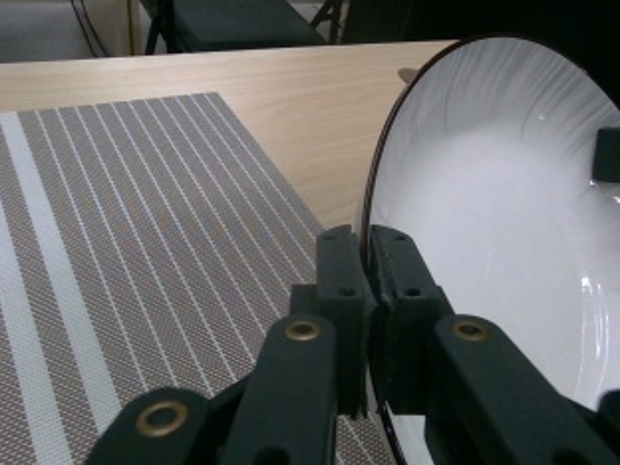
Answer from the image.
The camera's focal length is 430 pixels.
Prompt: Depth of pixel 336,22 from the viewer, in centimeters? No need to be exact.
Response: ~110 centimeters

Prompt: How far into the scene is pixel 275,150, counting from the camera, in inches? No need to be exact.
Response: ~14 inches

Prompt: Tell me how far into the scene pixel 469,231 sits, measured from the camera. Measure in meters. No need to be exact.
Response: ~0.17 meters

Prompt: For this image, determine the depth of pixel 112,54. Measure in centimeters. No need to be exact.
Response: ~147 centimeters

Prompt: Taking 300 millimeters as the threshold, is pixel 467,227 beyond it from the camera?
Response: no

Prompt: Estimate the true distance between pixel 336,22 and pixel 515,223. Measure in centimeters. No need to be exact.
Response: ~106 centimeters

